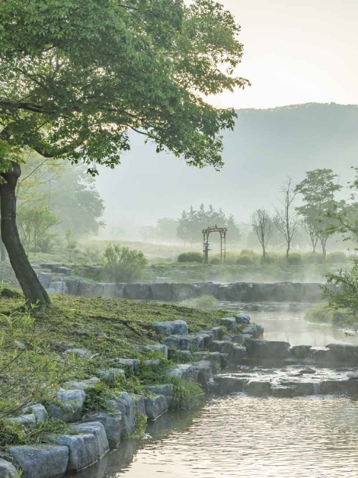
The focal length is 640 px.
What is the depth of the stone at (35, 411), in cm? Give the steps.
Opposite edges: (22, 412), (47, 412)
True size ≈ 26.8 cm
Apparent size = 47 - 22 = 25 px
Depth = focal length * true size / apparent size = 640 * 26.8 / 25 = 686.1 cm
